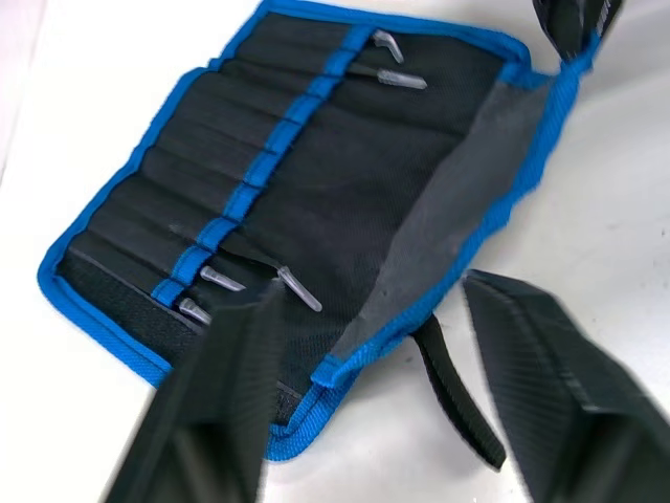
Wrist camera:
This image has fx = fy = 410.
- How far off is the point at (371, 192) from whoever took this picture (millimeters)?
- Its depth is about 191 mm.
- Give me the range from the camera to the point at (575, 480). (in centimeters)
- About 6 cm.
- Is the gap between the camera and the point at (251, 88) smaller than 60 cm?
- yes
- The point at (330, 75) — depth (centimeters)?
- 23 cm.
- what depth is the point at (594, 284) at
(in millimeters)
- The camera is 154 mm from the point at (594, 284).
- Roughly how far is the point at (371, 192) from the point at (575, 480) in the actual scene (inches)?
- Around 6 in.
